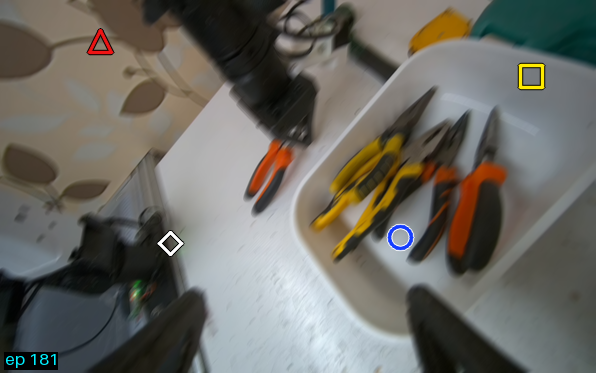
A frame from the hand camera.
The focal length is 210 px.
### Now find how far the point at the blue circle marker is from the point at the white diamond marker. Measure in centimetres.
40.2 cm

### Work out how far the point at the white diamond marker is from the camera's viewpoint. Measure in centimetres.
40.0 cm

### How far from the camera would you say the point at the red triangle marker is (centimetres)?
41.1 cm

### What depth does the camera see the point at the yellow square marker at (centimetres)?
17.1 cm

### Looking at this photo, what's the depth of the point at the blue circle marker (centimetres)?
22.3 cm

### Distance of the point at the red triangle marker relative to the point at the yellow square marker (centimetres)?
65.9 cm

